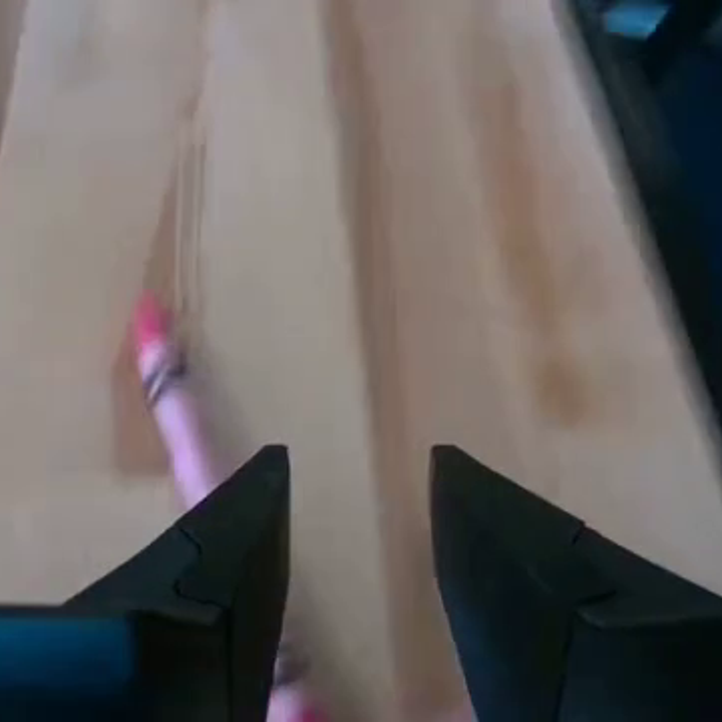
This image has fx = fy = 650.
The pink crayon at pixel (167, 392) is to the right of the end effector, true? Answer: no
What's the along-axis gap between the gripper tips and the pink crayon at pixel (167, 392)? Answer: 36mm
